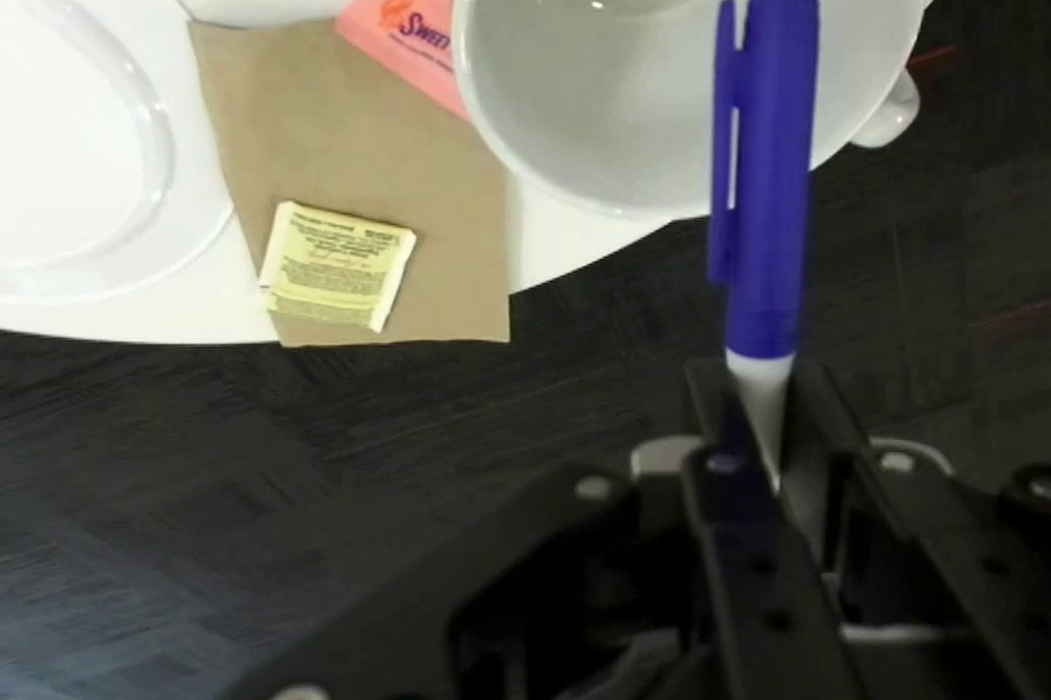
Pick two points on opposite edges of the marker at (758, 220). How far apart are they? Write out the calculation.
True size ~ 1.6 cm
Opposite edges: (711, 219), (806, 222)
Size in the image = sqrt((806 - 711)**2 + (222 - 219)**2) = 95 px
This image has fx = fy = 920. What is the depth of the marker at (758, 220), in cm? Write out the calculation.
Depth = focal length * true size / size in the image = 920 * 1.6 / 95 = 15.5 cm
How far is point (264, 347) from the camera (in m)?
1.577
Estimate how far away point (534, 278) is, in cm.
42.1
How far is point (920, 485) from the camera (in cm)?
12.3
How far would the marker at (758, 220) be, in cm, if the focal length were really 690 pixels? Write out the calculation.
Depth = focal length * true size / size in the image = 690 * 1.6 / 95 = 11.6 cm
